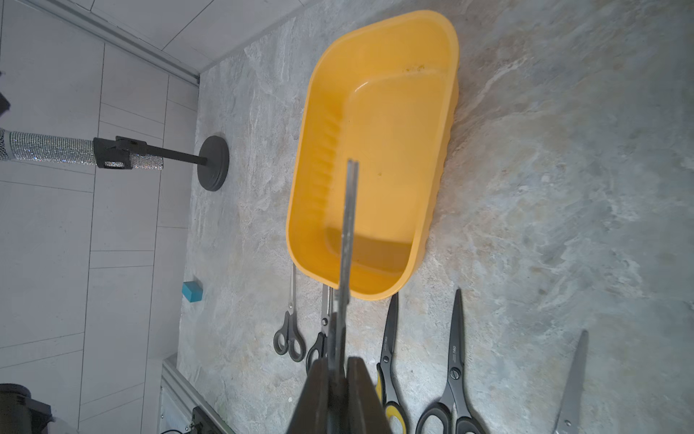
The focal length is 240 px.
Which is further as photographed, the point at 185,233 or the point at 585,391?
the point at 185,233

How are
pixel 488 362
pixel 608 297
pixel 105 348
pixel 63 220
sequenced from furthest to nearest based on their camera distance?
pixel 105 348, pixel 63 220, pixel 488 362, pixel 608 297

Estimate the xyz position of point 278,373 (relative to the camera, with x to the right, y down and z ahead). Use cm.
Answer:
(-9.6, 22.3, 40.9)

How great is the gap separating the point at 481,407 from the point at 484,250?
139 millimetres

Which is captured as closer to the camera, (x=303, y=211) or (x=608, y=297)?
(x=608, y=297)

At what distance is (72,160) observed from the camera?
0.419m

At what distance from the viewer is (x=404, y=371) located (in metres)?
0.278

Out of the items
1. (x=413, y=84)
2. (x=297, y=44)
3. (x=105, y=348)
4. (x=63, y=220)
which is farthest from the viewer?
(x=105, y=348)

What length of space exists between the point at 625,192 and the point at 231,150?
58.5 centimetres

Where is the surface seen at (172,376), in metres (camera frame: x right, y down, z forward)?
(-0.453, 0.377, 0.672)

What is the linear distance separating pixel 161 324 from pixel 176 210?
0.305 meters

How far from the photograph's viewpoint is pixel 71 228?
54.2cm

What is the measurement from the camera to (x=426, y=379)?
263 millimetres

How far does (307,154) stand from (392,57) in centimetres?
13.9

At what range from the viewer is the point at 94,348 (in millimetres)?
594

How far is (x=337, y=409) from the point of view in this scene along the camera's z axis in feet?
0.249

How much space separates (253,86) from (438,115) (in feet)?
1.278

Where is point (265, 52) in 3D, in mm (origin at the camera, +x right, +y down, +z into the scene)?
(-136, -320, 469)

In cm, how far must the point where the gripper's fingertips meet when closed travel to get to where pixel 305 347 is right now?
30.4

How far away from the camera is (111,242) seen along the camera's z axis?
59.4 centimetres

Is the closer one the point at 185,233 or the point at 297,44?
the point at 297,44

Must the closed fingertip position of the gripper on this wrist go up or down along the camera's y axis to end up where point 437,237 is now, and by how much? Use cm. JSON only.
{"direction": "up", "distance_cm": 4.3}

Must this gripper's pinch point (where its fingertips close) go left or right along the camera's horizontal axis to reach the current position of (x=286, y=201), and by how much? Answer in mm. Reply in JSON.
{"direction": "left", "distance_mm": 87}

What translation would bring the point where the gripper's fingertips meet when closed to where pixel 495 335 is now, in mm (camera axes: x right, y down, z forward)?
(148, 41, 132)

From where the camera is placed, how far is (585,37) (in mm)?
197

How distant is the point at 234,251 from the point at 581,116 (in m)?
0.532

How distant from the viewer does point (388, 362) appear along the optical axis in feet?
0.931
